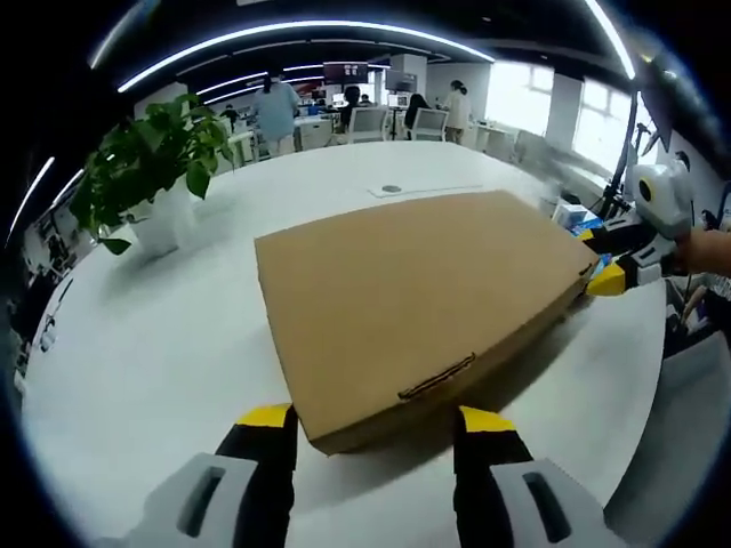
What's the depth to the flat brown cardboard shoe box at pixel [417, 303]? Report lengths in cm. 12.1cm
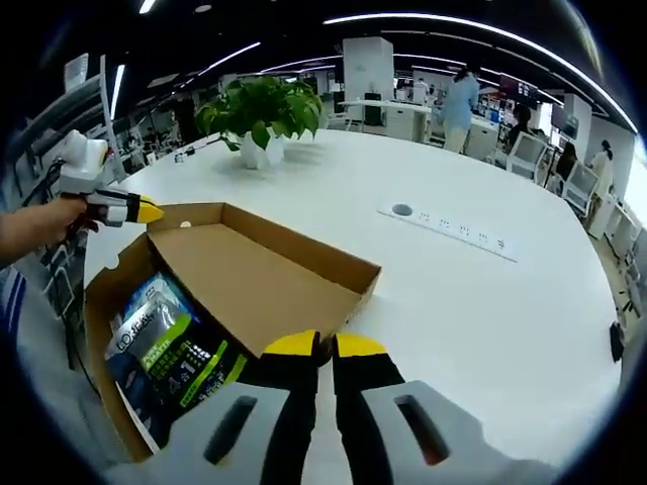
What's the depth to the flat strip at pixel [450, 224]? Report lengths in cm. 35.0cm
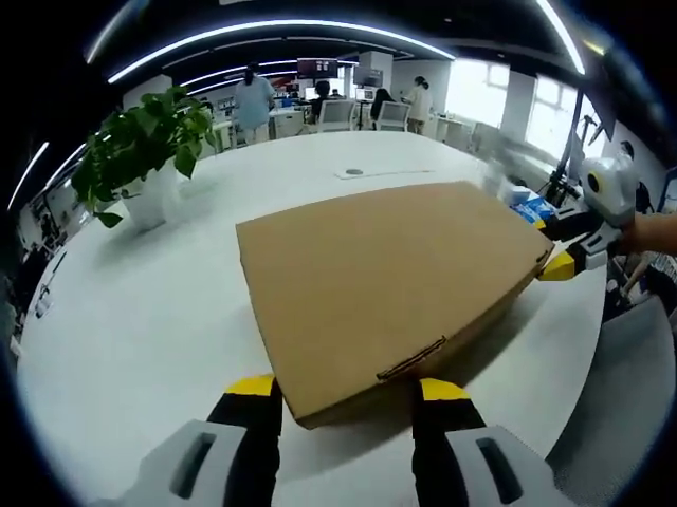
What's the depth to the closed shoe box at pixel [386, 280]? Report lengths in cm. 12.4cm
